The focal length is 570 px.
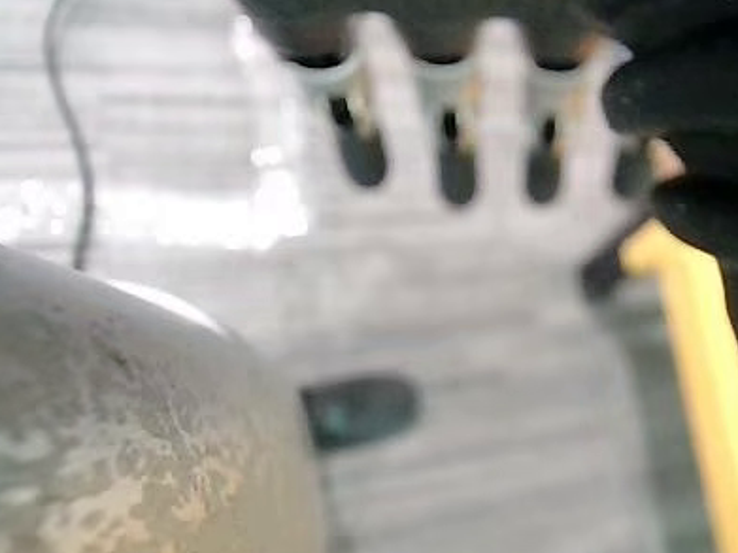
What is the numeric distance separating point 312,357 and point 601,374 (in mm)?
289

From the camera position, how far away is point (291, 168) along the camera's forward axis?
23.10 inches

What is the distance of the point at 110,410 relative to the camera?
0.111 metres

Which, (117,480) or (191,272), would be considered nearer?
(117,480)

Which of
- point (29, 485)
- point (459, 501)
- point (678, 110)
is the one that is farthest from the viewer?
point (459, 501)

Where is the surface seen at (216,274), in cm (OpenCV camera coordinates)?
(-13.1, 0.0, 54.7)

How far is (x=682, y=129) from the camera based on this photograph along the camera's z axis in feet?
0.198

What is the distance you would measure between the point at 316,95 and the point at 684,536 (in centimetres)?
56.6

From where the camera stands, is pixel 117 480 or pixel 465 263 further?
pixel 465 263

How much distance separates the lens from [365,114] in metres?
0.162

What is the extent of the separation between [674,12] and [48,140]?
60.1 centimetres

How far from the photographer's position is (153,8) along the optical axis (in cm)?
62.1

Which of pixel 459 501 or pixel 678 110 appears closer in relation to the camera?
pixel 678 110

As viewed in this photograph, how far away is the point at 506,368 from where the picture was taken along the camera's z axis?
1.793 ft

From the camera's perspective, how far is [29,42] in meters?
0.596

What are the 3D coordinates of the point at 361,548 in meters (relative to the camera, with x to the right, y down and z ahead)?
(-0.005, 0.231, 0.482)

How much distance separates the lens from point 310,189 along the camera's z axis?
22.96 inches

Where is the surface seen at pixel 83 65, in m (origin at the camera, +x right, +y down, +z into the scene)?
(-0.251, -0.190, 0.594)

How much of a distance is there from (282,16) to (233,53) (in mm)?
544

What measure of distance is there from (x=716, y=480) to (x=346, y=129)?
0.407m

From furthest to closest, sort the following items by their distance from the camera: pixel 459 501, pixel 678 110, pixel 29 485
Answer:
pixel 459 501 > pixel 29 485 > pixel 678 110

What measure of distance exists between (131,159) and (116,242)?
0.080 m

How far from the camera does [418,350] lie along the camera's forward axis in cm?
54.3
